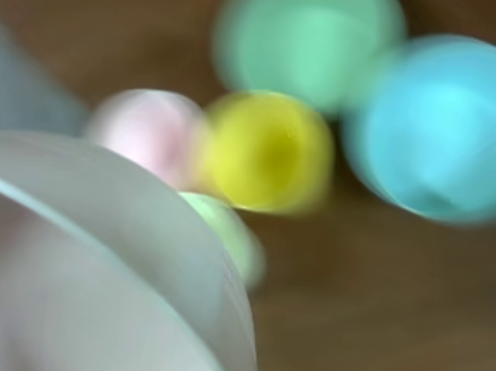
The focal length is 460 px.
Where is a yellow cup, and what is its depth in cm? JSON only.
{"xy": [267, 155], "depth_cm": 30.8}
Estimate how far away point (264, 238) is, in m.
0.36
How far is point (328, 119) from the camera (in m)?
0.36
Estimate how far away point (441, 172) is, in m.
0.34
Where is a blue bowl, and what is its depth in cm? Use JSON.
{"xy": [457, 129], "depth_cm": 33.6}
